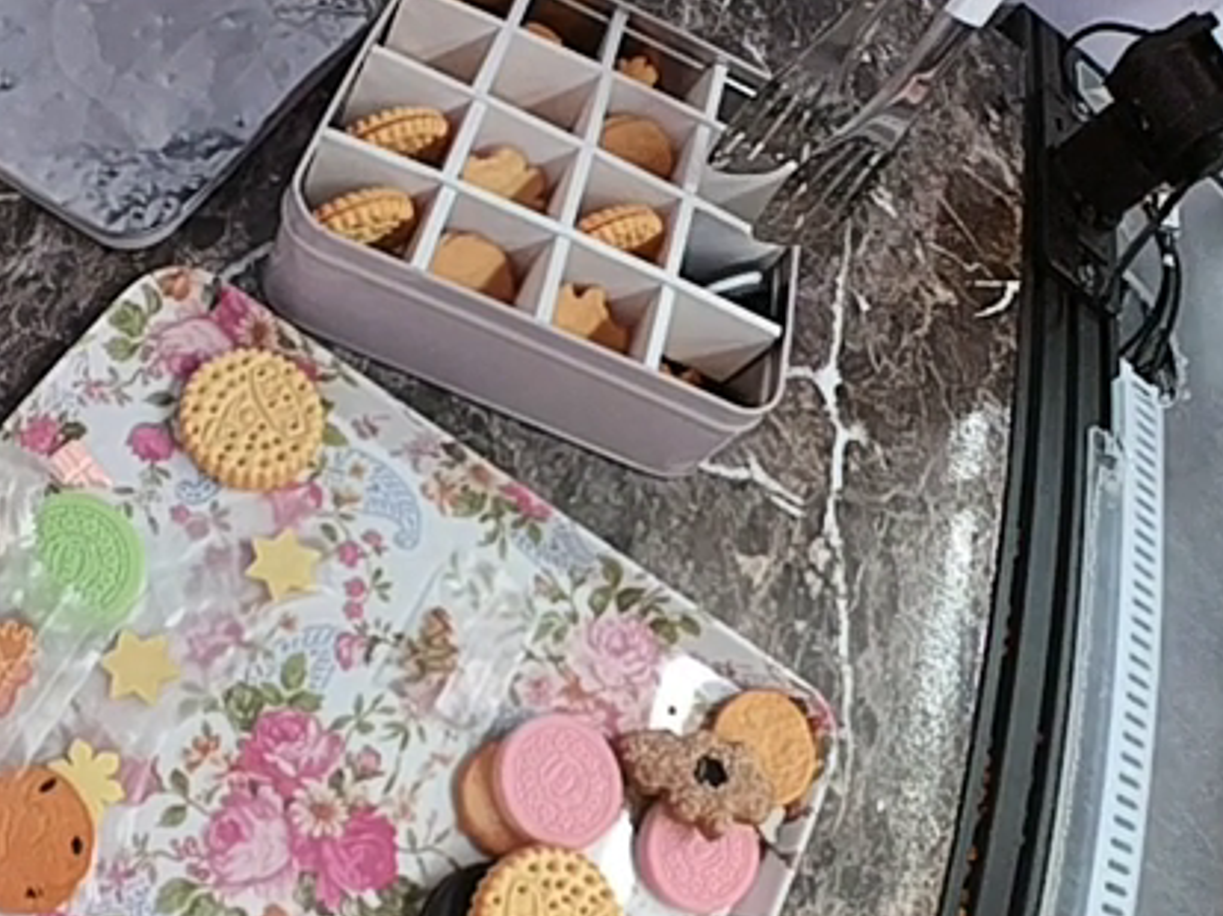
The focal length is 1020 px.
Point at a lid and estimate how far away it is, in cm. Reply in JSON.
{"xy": [116, 22], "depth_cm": 35.8}
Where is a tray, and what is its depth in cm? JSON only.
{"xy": [459, 45], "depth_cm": 38.0}
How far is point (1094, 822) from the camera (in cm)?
41.2
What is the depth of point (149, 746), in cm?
26.9
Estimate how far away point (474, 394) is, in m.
0.359
